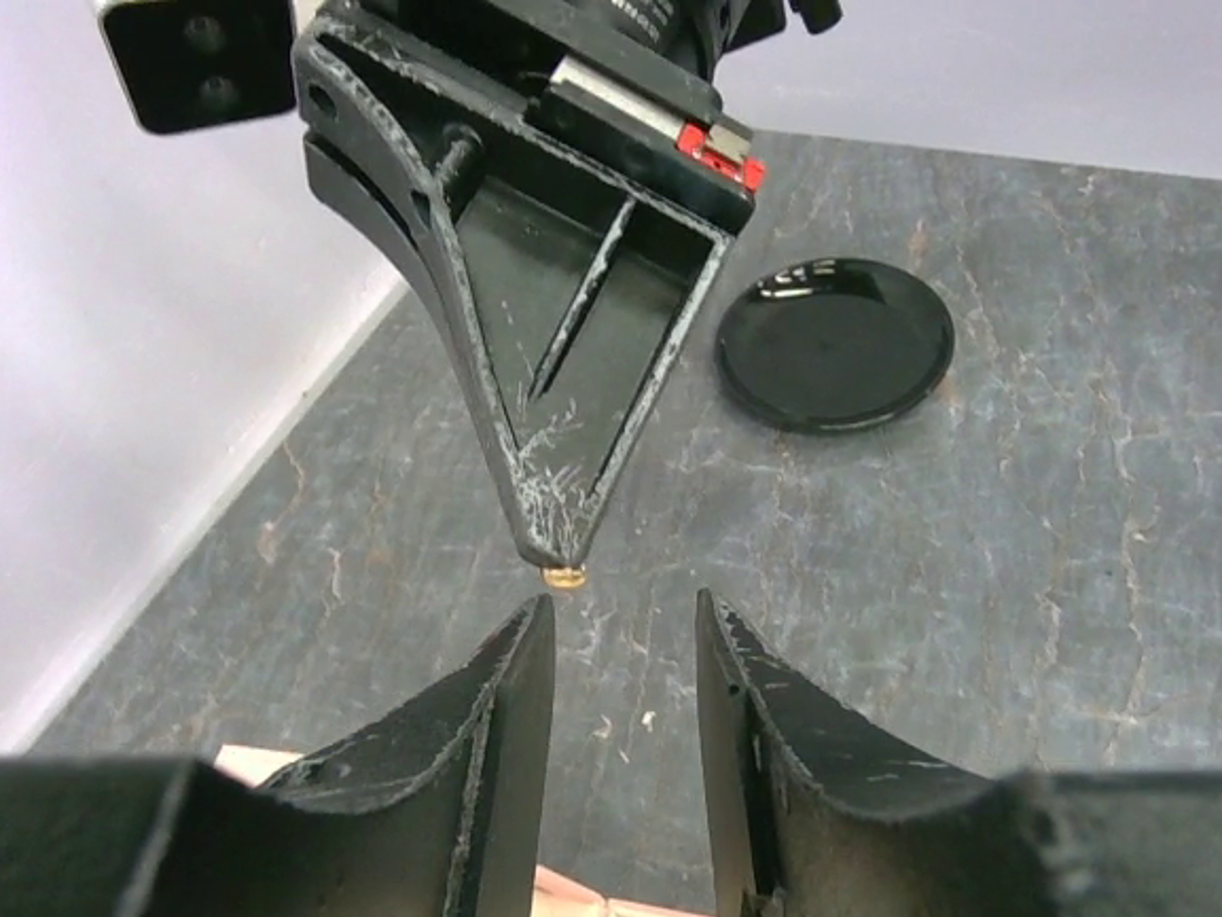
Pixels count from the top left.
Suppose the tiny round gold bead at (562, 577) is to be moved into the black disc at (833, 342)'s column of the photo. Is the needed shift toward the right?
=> yes
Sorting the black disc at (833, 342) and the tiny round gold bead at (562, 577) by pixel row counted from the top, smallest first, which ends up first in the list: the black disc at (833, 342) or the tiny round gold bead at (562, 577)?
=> the black disc
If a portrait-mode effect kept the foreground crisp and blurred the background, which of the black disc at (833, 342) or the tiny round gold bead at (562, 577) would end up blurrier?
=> the black disc
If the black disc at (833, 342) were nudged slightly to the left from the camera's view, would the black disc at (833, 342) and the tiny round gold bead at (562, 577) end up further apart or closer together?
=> closer together
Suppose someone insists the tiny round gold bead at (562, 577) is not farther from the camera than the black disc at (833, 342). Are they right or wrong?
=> right
